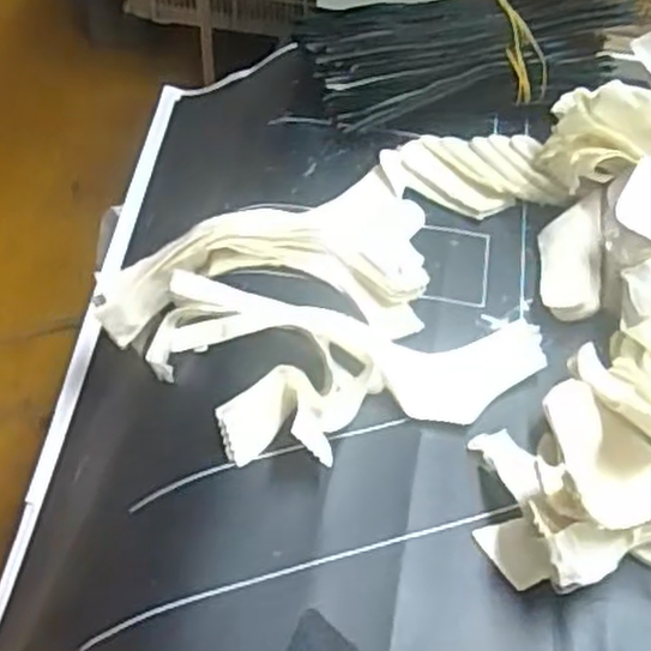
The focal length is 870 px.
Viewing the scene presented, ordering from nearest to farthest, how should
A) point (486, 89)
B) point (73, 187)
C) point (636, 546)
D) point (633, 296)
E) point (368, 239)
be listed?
point (636, 546) → point (633, 296) → point (368, 239) → point (486, 89) → point (73, 187)

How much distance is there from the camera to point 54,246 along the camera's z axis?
1.42 m

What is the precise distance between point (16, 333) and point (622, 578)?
112.7cm

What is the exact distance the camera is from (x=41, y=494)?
484 mm

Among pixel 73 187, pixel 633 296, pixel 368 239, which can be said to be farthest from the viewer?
pixel 73 187

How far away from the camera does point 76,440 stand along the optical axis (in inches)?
19.37

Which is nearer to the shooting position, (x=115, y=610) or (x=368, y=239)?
(x=115, y=610)

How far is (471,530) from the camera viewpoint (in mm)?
370

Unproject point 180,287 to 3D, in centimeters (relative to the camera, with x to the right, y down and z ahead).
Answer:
(-7.1, -2.0, 43.4)

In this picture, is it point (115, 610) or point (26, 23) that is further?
point (26, 23)

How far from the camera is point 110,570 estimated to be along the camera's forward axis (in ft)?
1.22

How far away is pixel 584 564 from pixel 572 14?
1.052 ft

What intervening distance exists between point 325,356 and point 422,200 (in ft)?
0.41

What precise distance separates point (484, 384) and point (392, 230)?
0.316 ft

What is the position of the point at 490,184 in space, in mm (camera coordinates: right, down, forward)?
(95, -81, 486)

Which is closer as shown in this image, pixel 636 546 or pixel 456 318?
pixel 636 546

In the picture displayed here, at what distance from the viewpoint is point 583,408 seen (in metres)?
0.38

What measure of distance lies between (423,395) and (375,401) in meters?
0.02

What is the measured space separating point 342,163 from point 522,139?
0.11 m

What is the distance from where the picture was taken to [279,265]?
455 mm

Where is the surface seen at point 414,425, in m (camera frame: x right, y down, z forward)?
(0.041, 0.045, 0.399)

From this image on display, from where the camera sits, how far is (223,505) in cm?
37.6

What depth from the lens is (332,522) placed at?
371mm
